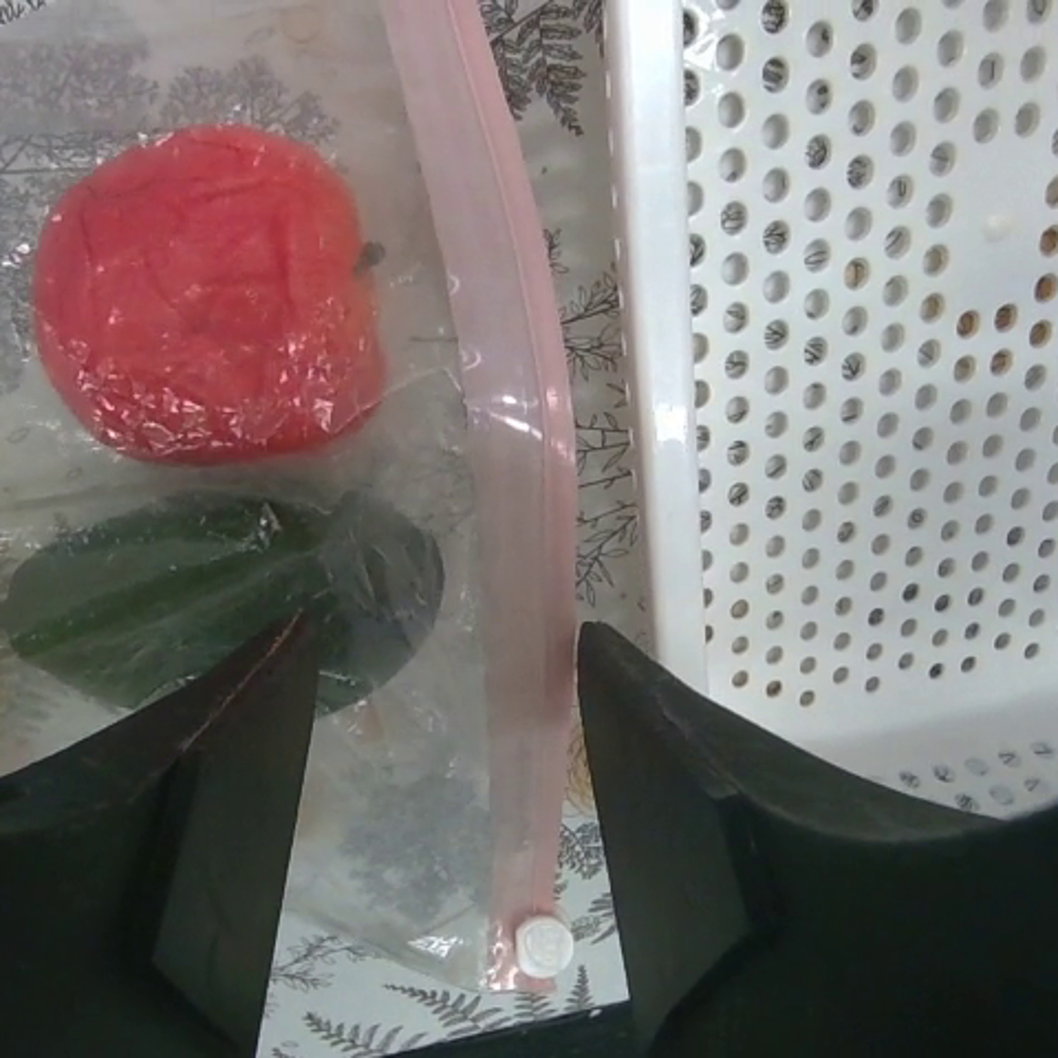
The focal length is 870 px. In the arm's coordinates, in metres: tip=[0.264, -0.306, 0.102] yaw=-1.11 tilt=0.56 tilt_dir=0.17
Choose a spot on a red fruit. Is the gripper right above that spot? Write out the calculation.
Red fruit: pixel (203, 292)
Spot straight below the gripper: (399, 516)
Gap right in the picture ≈ -0.038 m
Gap up in the picture ≈ 0.057 m
Picture right, in the arm's axes = (cos(yaw), sin(yaw)) = (cos(-1.11), sin(-1.11)) = (0.445, -0.896)
Picture up, in the arm's axes = (-sin(yaw), cos(yaw)) = (0.896, 0.445)
Move = gap right × picture right + gap up × picture up = -0.038 × (0.445, -0.896) + 0.057 × (0.896, 0.445) = (0.034, 0.059) m
New position = tip + move = (0.264, -0.306) + (0.034, 0.059) = (0.298, -0.247) m
Distance to move = √(0.034² + 0.059²) = 0.068 m
Lined up (within 0.02 m)? 0.068 ≥ 0.02, so no
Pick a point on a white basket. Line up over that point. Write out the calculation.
White basket: pixel (911, 331)
Spot straight below the gripper: (399, 516)
Gap right in the picture ≈ 0.135 m
Gap up in the picture ≈ 0.042 m
Picture right, in the arm's axes = (cos(yaw), sin(yaw)) = (cos(-1.11), sin(-1.11)) = (0.445, -0.896)
Picture up, in the arm's axes = (-sin(yaw), cos(yaw)) = (0.896, 0.445)
Move = gap right × picture right + gap up × picture up = 0.135 × (0.445, -0.896) + 0.042 × (0.896, 0.445) = (0.098, -0.102) m
New position = tip + move = (0.264, -0.306) + (0.098, -0.102) = (0.362, -0.408) m
Distance to move = √(0.098² + (-0.102)²) = 0.141 m
Lined up to begin with (within 0.02 m)? 0.141 ≥ 0.02, so no
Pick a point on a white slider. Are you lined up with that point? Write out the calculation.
White slider: pixel (536, 944)
Spot straight below the gripper: (399, 516)
Gap right in the picture ≈ 0.026 m
Gap up in the picture ≈ -0.096 m
Picture right, in the arm's axes = (cos(yaw), sin(yaw)) = (cos(-1.11), sin(-1.11)) = (0.445, -0.896)
Picture up, in the arm's axes = (-sin(yaw), cos(yaw)) = (0.896, 0.445)
Move = gap right × picture right + gap up × picture up = 0.026 × (0.445, -0.896) + (-0.096) × (0.896, 0.445) = (-0.074, -0.066) m
New position = tip + move = (0.264, -0.306) + (-0.074, -0.066) = (0.190, -0.372) m
Distance to move = √((-0.074)² + (-0.066)²) = 0.099 m
Lined up (within 0.02 m)? 0.099 ≥ 0.02, so no
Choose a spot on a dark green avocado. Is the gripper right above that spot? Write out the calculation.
Dark green avocado: pixel (184, 607)
Spot straight below the gripper: (399, 516)
Gap right in the picture ≈ -0.051 m
Gap up in the picture ≈ -0.012 m
Picture right, in the arm's axes = (cos(yaw), sin(yaw)) = (cos(-1.11), sin(-1.11)) = (0.445, -0.896)
Picture up, in the arm's axes = (-sin(yaw), cos(yaw)) = (0.896, 0.445)
Move = gap right × picture right + gap up × picture up = -0.051 × (0.445, -0.896) + (-0.012) × (0.896, 0.445) = (-0.033, 0.040) m
New position = tip + move = (0.264, -0.306) + (-0.033, 0.040) = (0.231, -0.266) m
Distance to move = √((-0.033)² + 0.040²) = 0.052 m
Lined up (within 0.02 m)? 0.052 ≥ 0.02, so no
